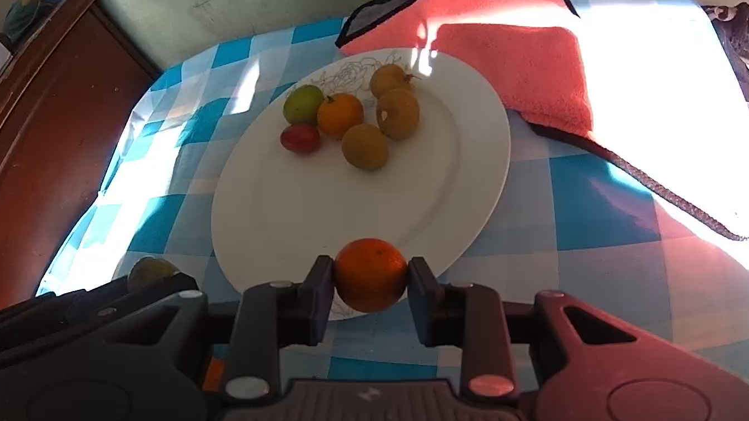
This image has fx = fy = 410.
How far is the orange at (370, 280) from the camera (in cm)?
13.3
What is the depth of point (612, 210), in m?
0.184
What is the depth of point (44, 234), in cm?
34.3
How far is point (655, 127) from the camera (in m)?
0.191
